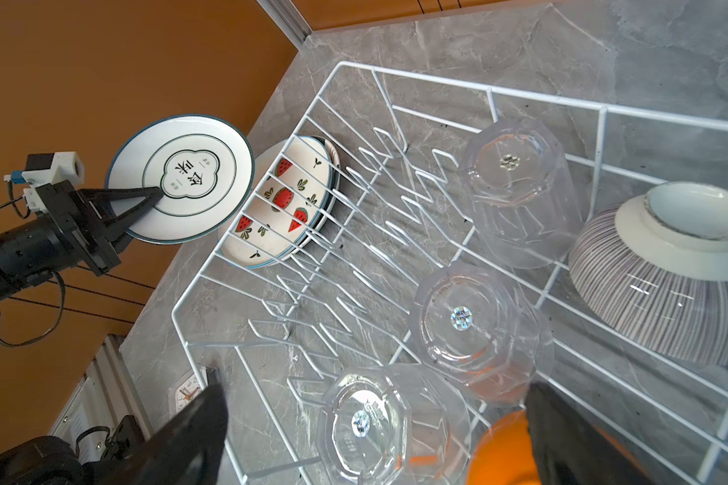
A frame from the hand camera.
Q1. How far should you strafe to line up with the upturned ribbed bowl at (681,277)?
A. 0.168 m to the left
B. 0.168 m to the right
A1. B. 0.168 m to the right

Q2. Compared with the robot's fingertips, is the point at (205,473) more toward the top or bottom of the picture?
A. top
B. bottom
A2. B. bottom

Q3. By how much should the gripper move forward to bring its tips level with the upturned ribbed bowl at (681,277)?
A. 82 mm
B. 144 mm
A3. A. 82 mm

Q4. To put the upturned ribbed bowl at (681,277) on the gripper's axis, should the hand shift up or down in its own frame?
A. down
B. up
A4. A. down

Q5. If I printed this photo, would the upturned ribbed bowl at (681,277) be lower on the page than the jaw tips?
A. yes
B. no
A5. B. no

